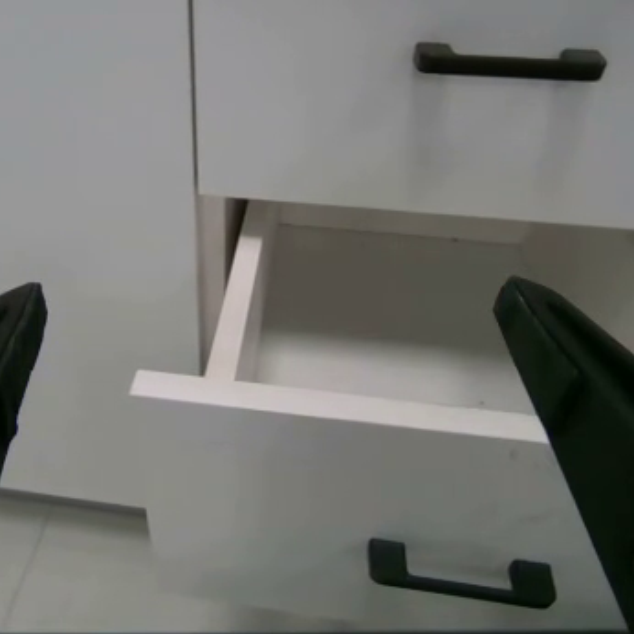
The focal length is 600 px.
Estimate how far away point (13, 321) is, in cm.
11.5
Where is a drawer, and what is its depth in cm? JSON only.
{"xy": [383, 495], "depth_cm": 32.3}
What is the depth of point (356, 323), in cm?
58.6
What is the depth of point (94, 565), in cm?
72.9
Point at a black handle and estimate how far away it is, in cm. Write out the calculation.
Location: (510, 63)
Endpoints: (413, 57), (605, 66)
Size in the image = √((605 − 413)² + (66 − 57)²) = 192 px
Real size ≈ 10.4 cm
Distance = focal length × real size / size in the image = 600 × 10.4 / 192 = 32.5 cm
